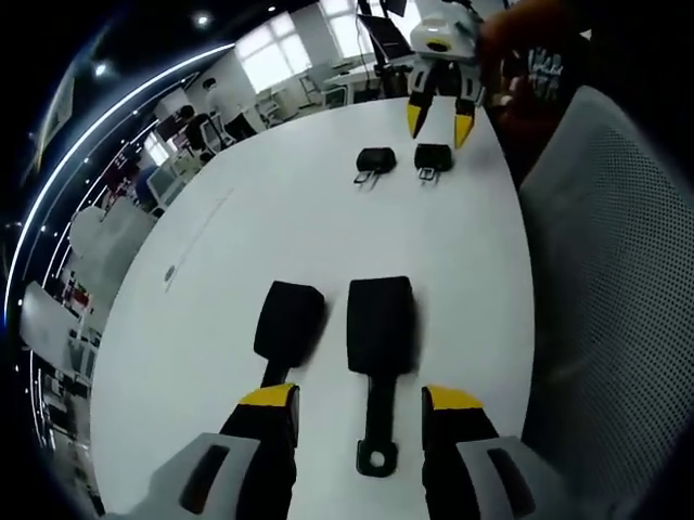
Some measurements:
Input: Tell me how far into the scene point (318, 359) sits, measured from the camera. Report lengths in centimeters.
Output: 19.1cm
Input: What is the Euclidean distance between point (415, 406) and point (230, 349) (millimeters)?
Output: 201mm
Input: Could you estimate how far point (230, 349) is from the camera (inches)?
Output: 8.7in
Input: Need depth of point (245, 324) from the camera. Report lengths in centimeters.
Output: 23.3cm
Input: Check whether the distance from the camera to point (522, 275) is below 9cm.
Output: No
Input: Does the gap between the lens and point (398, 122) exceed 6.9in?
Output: Yes
